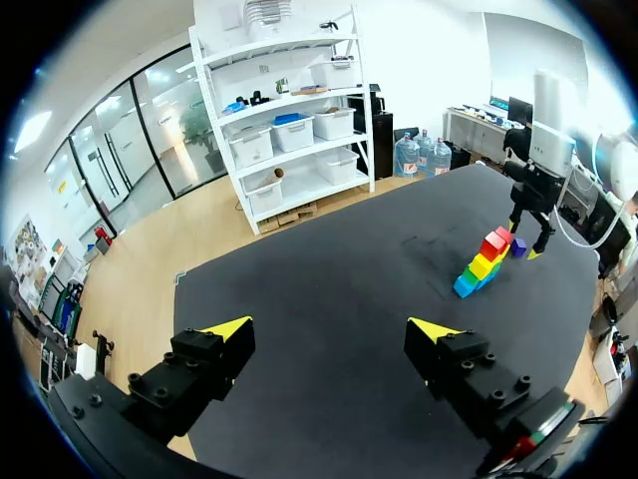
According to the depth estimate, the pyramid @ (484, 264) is 0.26m from the camera.
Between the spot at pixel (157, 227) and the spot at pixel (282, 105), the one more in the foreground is the spot at pixel (282, 105).
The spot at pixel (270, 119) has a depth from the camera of 1.49m.
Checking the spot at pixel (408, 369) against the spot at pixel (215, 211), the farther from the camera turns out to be the spot at pixel (215, 211).
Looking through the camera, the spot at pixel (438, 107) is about 2.04m away.
